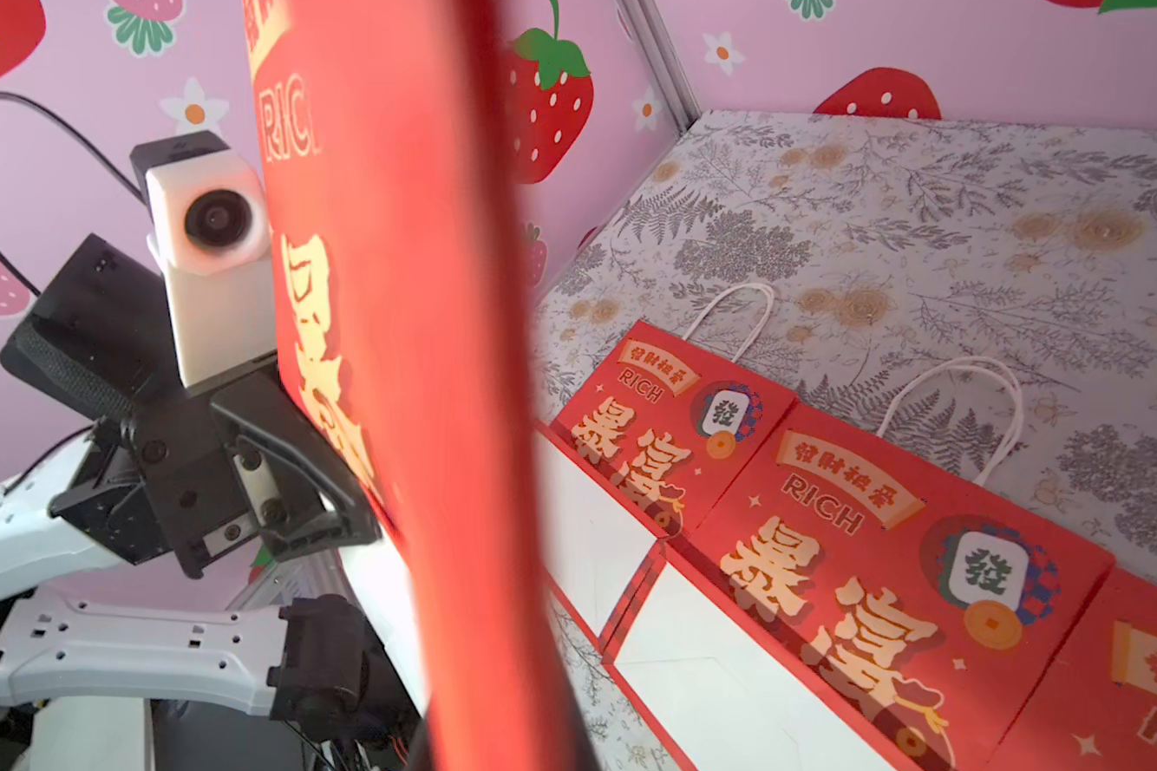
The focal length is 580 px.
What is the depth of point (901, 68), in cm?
61.5
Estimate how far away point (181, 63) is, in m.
0.592
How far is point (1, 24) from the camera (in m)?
0.520
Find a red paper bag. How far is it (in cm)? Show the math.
Position in the image: (925, 591)
Edge pixels: (819, 673), (942, 471)
Apparent span = √((942 - 819)² + (673 - 471)²) = 237 px
Physical span ≈ 15.9 cm
Depth = focal length × physical span / apparent span = 580 × 15.9 / 237 = 38.9 cm
